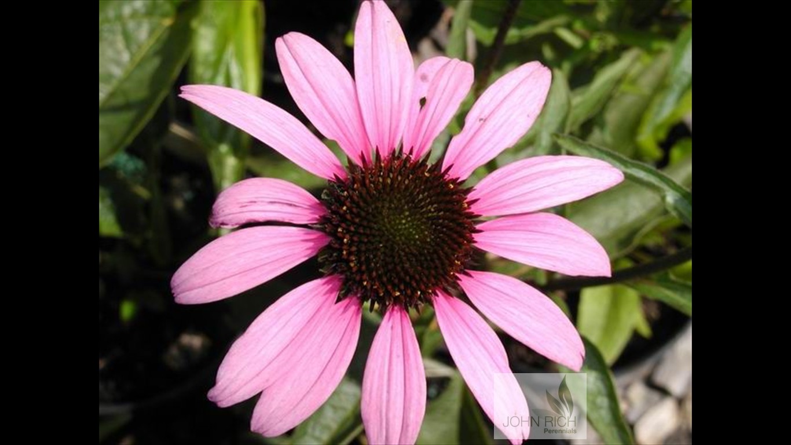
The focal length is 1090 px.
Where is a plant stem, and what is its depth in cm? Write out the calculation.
Position in the image: (622, 272)
Edges: (541, 288), (691, 256)
Span in pixels = √((691 − 541)² + (288 − 256)²) = 153 px
True span ≈ 3.8 cm
Depth = focal length × true span / span in pixels = 1090 × 3.8 / 153 = 27.1 cm
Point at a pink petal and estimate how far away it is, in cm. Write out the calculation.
Position in the image: (267, 126)
Edges: (182, 86), (345, 172)
Span in pixels = √((345 − 182)² + (172 − 86)²) = 184 px
True span ≈ 3.9 cm
Depth = focal length × true span / span in pixels = 1090 × 3.9 / 184 = 23.1 cm
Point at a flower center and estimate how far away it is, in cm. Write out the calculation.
Position in the image: (396, 231)
Edges: (319, 255), (475, 215)
Span in pixels = √((475 − 319)² + (255 − 215)²) = 161 px
True span ≈ 3.6 cm
Depth = focal length × true span / span in pixels = 1090 × 3.6 / 161 = 24.4 cm
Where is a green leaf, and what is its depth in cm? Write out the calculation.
Position in the image: (639, 176)
Edges: (559, 134), (691, 205)
Span in pixels = √((691 − 559)² + (205 − 134)²) = 150 px
True span ≈ 3.4 cm
Depth = focal length × true span / span in pixels = 1090 × 3.4 / 150 = 24.7 cm
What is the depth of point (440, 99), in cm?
24.5
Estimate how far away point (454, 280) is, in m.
0.25
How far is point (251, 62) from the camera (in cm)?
29.2
